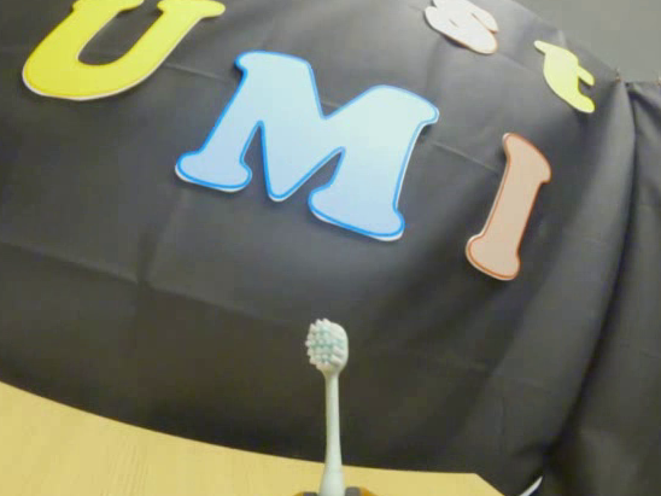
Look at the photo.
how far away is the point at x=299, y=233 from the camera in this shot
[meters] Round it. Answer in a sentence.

The distance from the camera to the point at x=299, y=233 comes out to 0.66 metres.

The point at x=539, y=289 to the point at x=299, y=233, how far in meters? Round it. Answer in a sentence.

The estimated distance from the point at x=299, y=233 to the point at x=539, y=289 is 0.57 metres.

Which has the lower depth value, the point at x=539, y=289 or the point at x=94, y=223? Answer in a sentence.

Between the point at x=539, y=289 and the point at x=94, y=223, the one that comes first in depth is the point at x=94, y=223.

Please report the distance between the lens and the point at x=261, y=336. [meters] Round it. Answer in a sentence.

The estimated depth of the point at x=261, y=336 from the camera is 0.63 metres.

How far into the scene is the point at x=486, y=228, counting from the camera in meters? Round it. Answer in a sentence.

From the lens, the point at x=486, y=228 is about 0.77 metres away.

